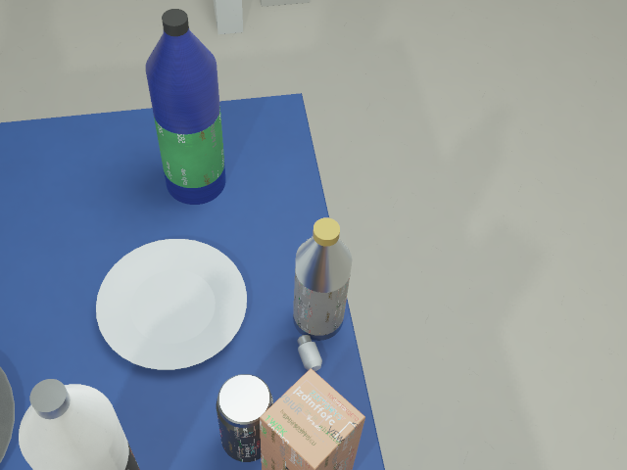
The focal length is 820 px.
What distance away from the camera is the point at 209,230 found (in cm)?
115.7

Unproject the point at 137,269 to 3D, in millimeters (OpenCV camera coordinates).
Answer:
(-238, 47, 1104)

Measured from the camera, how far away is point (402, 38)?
239.6 cm

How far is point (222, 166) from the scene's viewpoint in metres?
1.161

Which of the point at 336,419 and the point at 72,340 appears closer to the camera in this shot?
the point at 336,419

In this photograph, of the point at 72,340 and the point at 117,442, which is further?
the point at 72,340

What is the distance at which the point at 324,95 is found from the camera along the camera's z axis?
2.258 metres

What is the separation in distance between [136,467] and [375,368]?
996 mm

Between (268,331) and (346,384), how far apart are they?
4.88 inches

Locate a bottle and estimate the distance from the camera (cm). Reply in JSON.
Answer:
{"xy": [321, 282], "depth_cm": 94.4}

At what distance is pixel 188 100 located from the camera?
100.1cm

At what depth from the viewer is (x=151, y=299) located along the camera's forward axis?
1.087 meters

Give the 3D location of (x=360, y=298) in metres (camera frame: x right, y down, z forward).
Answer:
(0.109, 0.148, 1.905)

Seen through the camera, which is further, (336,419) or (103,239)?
(103,239)

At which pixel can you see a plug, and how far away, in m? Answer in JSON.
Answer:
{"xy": [309, 352], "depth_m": 1.031}

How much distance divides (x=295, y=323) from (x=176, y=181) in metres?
0.264

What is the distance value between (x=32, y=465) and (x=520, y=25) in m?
2.100

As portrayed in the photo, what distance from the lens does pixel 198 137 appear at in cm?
106.2

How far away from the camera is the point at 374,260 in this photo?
1.964 metres
